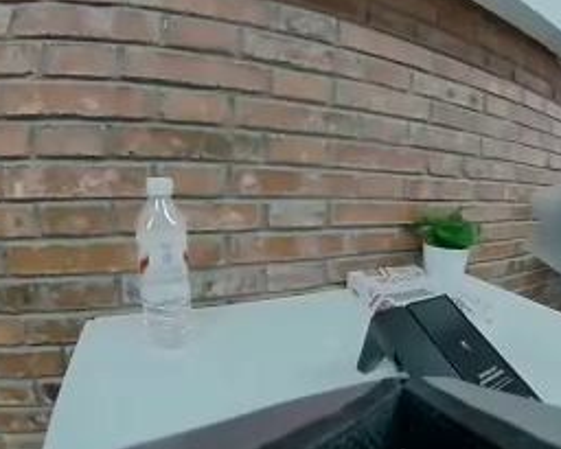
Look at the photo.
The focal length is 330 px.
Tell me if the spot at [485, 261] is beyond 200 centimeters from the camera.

Nope.

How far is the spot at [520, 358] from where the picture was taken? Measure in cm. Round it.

37 centimeters.

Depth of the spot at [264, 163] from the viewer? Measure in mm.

592 millimeters.

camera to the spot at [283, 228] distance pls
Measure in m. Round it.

0.62 meters.

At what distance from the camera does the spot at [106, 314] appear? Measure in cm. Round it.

56 centimeters.

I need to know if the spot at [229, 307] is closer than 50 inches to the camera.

Yep.

